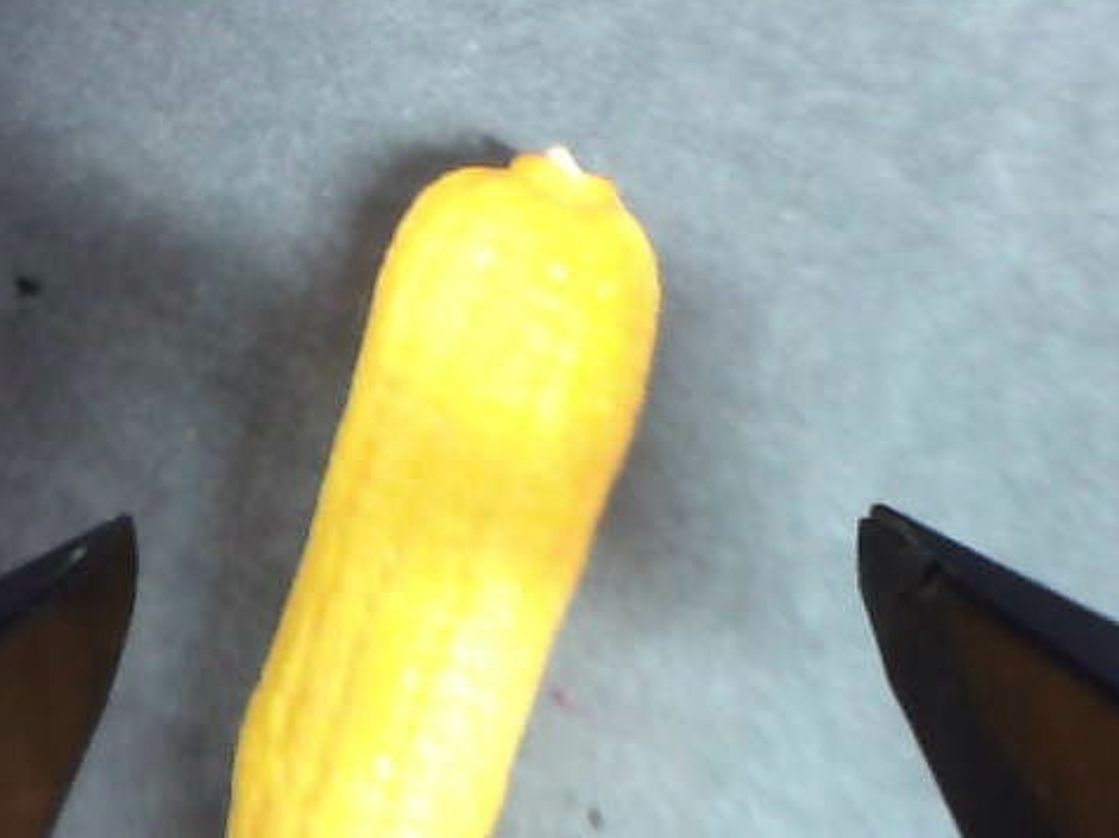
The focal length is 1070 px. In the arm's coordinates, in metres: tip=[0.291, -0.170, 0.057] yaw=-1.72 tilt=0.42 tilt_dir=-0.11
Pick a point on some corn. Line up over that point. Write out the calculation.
Corn: at (449, 544)
Spot straight below the gripper: (502, 537)
Error right in the image ≈ -0.007 m
Error up in the image ≈ -0.001 m
Image right, in the arm's axes = (cos(yaw), sin(yaw)) = (cos(-1.72), sin(-1.72)) = (-0.149, -0.989)
Image up, in the arm's axes = (-sin(yaw), cos(yaw)) = (0.989, -0.149)
Move = error right · image right + error up · image up = -0.007 · (-0.149, -0.989) + (-0.001) · (0.989, -0.149) = (0.000, 0.007) m
New position = tip + move = (0.291, -0.170) + (0.000, 0.007) = (0.291, -0.163) m
Length of the move = √(0.000² + 0.007²) = 0.007 m
Lined up to begin with (within 0.02 m)? 0.007 < 0.02, so yes
